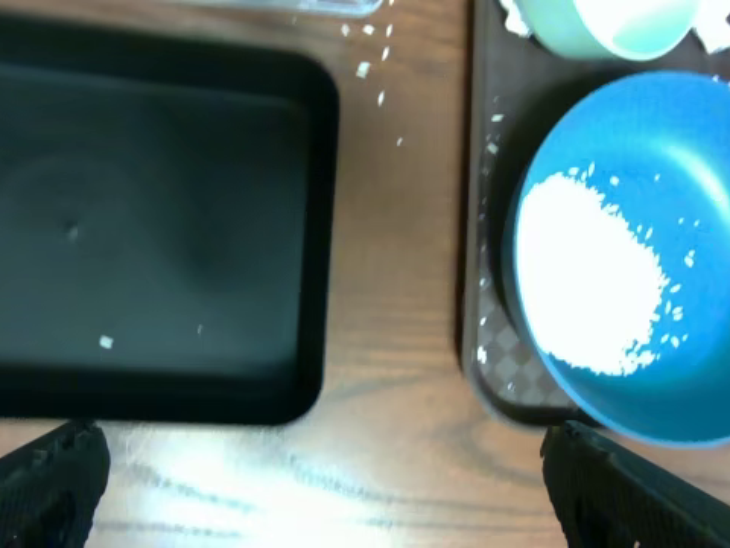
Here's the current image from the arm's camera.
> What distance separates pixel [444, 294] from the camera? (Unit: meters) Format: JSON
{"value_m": 0.295}
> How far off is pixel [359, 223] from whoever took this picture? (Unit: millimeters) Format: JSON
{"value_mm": 285}
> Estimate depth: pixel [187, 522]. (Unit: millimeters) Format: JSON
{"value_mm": 253}
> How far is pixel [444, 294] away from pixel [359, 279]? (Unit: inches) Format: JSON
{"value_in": 2.0}
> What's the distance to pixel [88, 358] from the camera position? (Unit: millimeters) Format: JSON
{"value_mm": 243}
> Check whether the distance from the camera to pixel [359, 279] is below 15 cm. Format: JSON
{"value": false}
